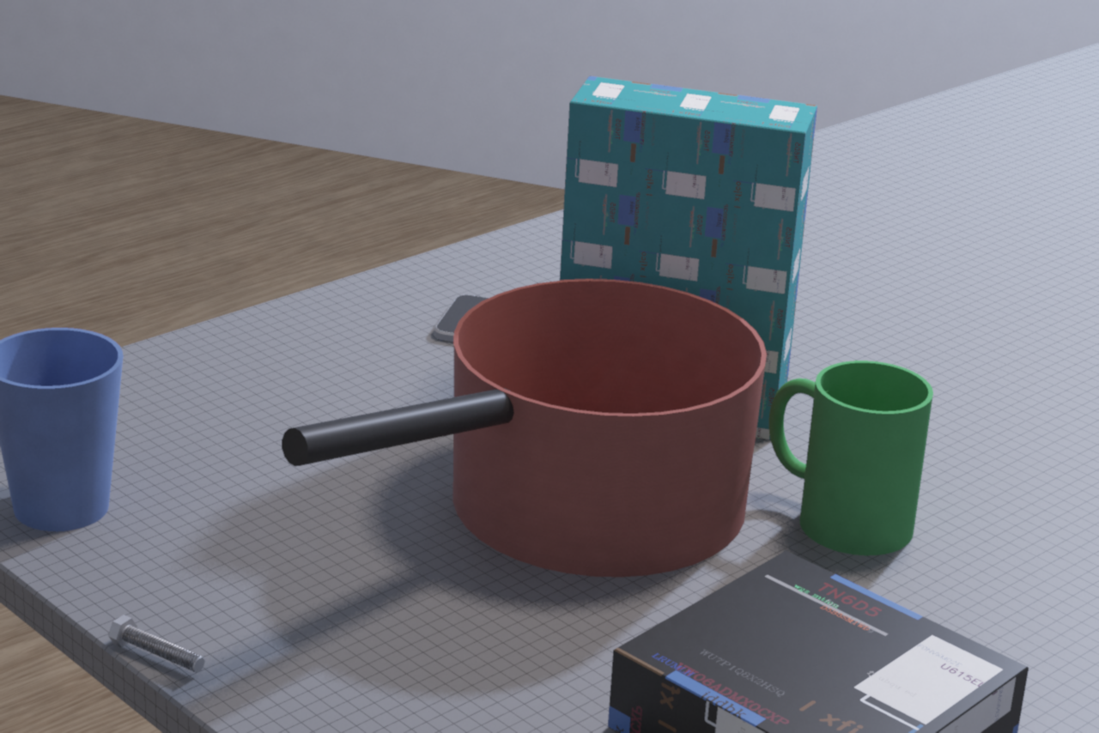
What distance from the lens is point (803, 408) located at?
1.618m

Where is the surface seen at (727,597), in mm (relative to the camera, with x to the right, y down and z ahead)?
(102, 132, 1285)

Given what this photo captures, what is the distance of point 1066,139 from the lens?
215.6cm

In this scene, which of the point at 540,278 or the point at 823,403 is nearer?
the point at 823,403

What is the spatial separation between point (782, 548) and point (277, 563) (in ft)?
1.055

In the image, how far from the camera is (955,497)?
1.512 m

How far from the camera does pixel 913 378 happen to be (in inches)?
56.88

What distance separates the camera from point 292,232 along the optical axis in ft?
12.513

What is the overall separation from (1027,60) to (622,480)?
2.507 metres

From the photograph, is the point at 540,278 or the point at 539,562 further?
the point at 540,278

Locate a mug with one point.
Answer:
(859, 454)

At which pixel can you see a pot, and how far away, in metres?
(582, 460), 1.361 metres

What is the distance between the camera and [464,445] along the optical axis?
1.423m

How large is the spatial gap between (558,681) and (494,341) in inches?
11.41

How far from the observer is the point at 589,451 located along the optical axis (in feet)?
4.454

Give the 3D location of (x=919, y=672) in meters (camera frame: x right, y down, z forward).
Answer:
(0.202, 0.167, 1.226)

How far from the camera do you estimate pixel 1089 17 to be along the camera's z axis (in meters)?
3.631

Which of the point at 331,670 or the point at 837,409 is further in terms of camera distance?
the point at 837,409

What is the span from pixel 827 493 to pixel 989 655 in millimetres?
212
